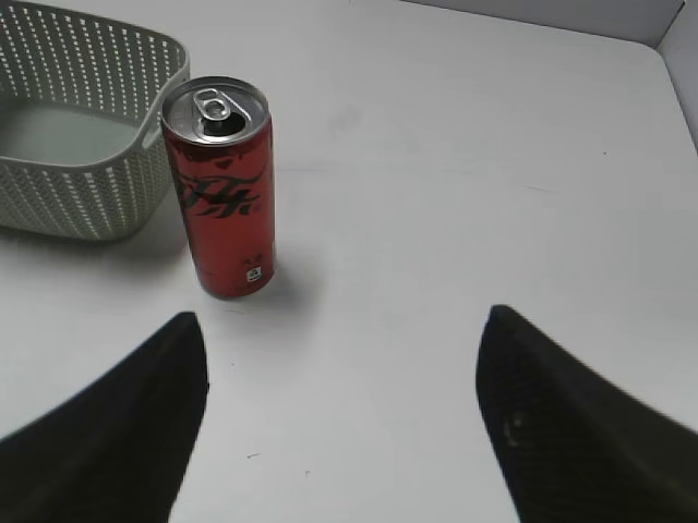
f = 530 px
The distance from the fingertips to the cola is 7 in.
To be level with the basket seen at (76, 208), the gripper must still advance 8 in.
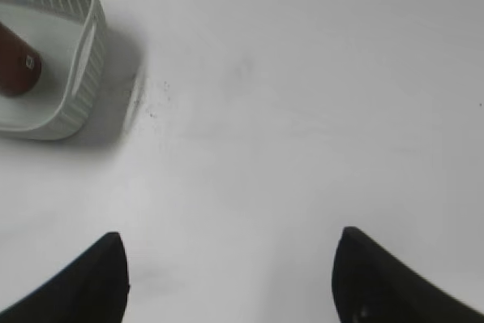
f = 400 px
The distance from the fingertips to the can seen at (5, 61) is 12 in.
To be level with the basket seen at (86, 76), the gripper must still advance 10 in.
